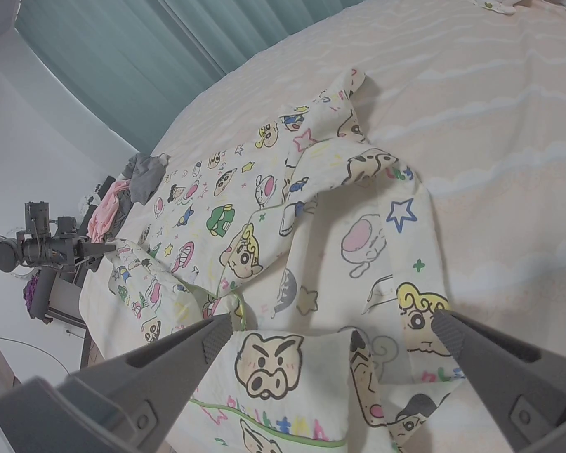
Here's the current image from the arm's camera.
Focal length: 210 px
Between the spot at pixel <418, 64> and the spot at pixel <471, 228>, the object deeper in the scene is the spot at pixel <418, 64>.
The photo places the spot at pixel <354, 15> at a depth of 52 centimetres.
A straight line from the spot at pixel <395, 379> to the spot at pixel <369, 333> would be 3 centimetres long.
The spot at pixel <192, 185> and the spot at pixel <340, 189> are 32 centimetres apart.
